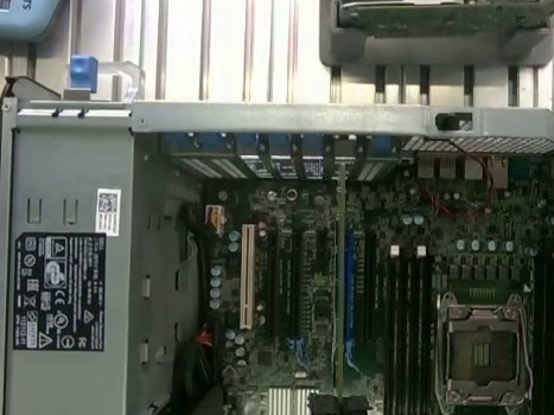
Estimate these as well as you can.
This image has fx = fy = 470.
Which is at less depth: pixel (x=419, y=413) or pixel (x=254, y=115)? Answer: pixel (x=254, y=115)
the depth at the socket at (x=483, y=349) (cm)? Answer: about 37.1 cm
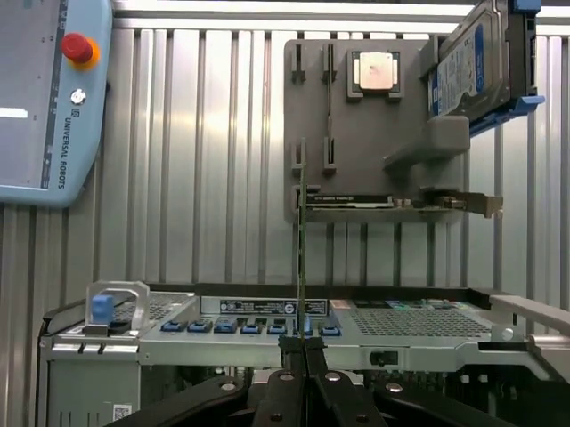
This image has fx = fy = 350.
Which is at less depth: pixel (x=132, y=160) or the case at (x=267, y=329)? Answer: the case at (x=267, y=329)
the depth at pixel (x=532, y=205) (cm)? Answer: about 41.6 cm
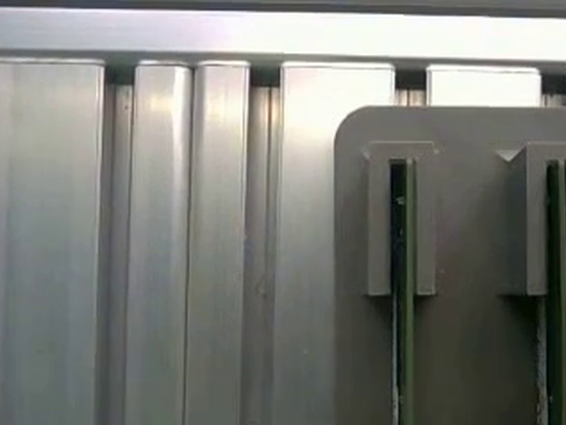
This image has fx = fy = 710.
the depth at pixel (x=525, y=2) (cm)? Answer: about 19.5 cm
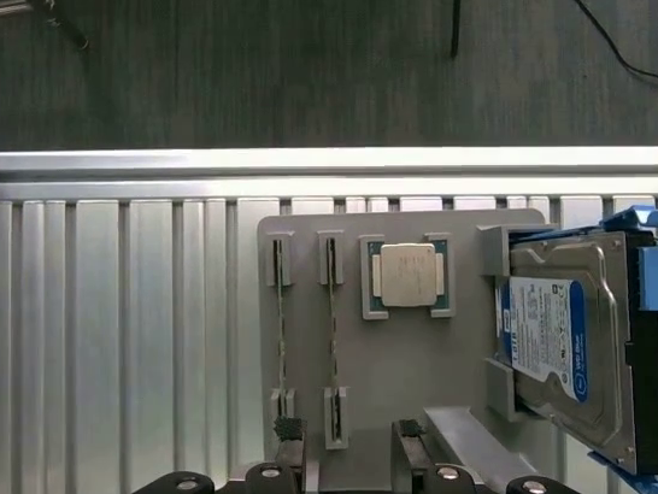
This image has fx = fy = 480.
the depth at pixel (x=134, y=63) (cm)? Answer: about 119.5 cm
